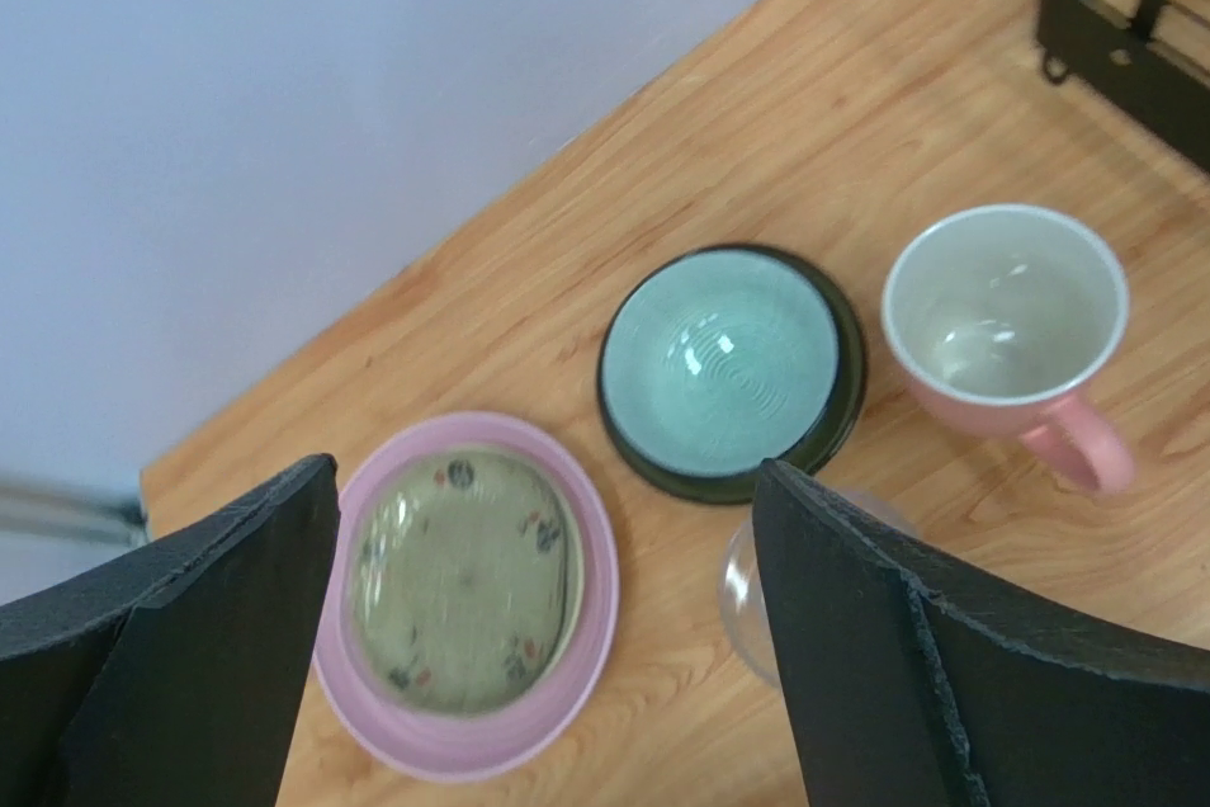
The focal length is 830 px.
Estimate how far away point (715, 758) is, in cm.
40.2
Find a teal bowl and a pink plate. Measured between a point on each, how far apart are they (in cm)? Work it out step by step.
Teal bowl: at (727, 359), depth ~ 43.4 cm
Pink plate: at (473, 754), depth ~ 42.8 cm
Gap in the image plane ~ 24.5 cm
Depth gap = 43.4 - 42.8 = 0.6 cm
Distance = sqrt(gap in the image plane**2 + depth gap**2) = sqrt(24.5**2 + 0.6**2) = 24.5 cm
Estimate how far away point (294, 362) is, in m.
0.60
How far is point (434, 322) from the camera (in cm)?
55.4
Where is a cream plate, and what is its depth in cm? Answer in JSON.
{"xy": [459, 579], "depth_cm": 47.8}
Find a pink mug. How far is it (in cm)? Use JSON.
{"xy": [1003, 302], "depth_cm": 35.2}
